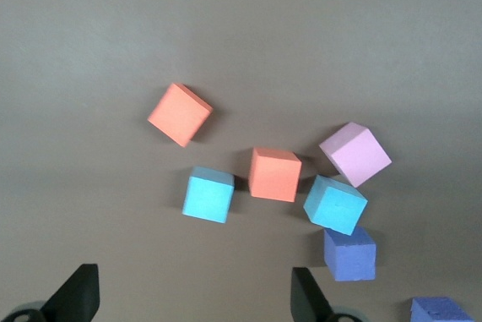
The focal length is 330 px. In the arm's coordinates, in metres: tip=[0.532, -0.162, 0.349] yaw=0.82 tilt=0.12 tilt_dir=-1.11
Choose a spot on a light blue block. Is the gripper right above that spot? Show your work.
Light blue block: at (210, 186)
Where the gripper would land: (219, 153)
Error right in the image ≈ -0.012 m
Error up in the image ≈ -0.036 m
Image right, in the arm's axes = (cos(yaw), sin(yaw)) = (cos(0.82), sin(0.82)) = (0.682, 0.731)
Image up, in the arm's axes = (-sin(yaw), cos(yaw)) = (-0.731, 0.682)
Move = error right × image right + error up × image up = -0.012 × (0.682, 0.731) + (-0.036) × (-0.731, 0.682) = (0.018, -0.033) m
New position = tip + move = (0.532, -0.162) + (0.018, -0.033) = (0.550, -0.195) m
Length of the move = √(0.018² + (-0.033)²) = 0.038 m
Lined up (within 0.02 m)? 0.038 ≥ 0.02, so no
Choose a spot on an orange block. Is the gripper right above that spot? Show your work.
Orange block: at (181, 113)
Where the gripper would land: (219, 153)
Error right in the image ≈ -0.049 m
Error up in the image ≈ 0.067 m
Image right, in the arm's axes = (cos(yaw), sin(yaw)) = (cos(0.82), sin(0.82)) = (0.682, 0.731)
Image up, in the arm's axes = (-sin(yaw), cos(yaw)) = (-0.731, 0.682)
Move = error right × image right + error up × image up = -0.049 × (0.682, 0.731) + 0.067 × (-0.731, 0.682) = (-0.082, 0.010) m
New position = tip + move = (0.532, -0.162) + (-0.082, 0.010) = (0.450, -0.152) m
Length of the move = √((-0.082)² + 0.010²) = 0.083 m
Lined up (within 0.02 m)? 0.083 ≥ 0.02, so no
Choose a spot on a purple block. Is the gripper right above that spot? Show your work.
Purple block: at (353, 150)
Where the gripper would land: (219, 153)
Error right in the image ≈ 0.182 m
Error up in the image ≈ 0.015 m
Image right, in the arm's axes = (cos(yaw), sin(yaw)) = (cos(0.82), sin(0.82)) = (0.682, 0.731)
Image up, in the arm's axes = (-sin(yaw), cos(yaw)) = (-0.731, 0.682)
Move = error right × image right + error up × image up = 0.182 × (0.682, 0.731) + 0.015 × (-0.731, 0.682) = (0.113, 0.143) m
New position = tip + move = (0.532, -0.162) + (0.113, 0.143) = (0.645, -0.019) m
Length of the move = √(0.113² + 0.143²) = 0.182 m
Lined up (within 0.02 m)? 0.182 ≥ 0.02, so no
